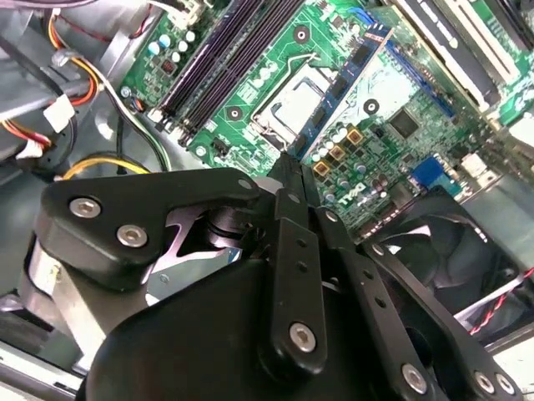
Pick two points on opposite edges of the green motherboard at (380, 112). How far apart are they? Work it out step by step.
Actual size ~ 18.1 cm
Edges: (282, 31), (473, 190)
Apparent size = sqrt((473 - 282)**2 + (190 - 31)**2) = 249 px
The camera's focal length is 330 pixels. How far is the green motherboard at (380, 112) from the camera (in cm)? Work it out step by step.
Distance = focal length * actual size / apparent size = 330 * 18.1 / 249 = 24.0 cm
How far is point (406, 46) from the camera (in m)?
0.194
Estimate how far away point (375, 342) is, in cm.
7.1
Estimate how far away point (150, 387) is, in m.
0.051
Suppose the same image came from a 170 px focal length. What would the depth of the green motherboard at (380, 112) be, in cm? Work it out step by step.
Distance = focal length * actual size / apparent size = 170 * 18.1 / 249 = 12.4 cm
